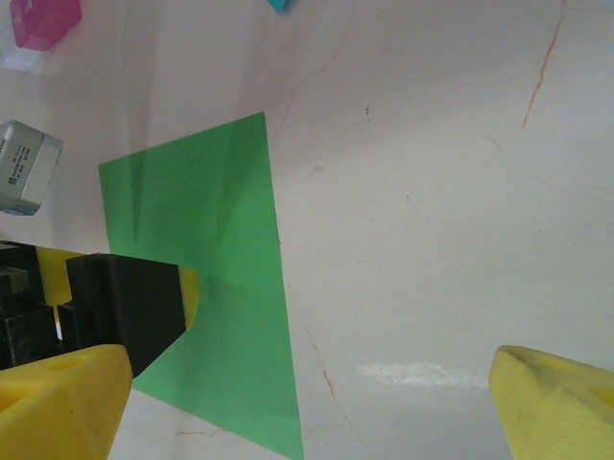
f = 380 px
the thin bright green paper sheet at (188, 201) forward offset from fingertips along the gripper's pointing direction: 158 mm
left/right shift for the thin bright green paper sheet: 79 mm to the left
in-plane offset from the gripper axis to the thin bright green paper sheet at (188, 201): 79 mm to the left, 21 mm down
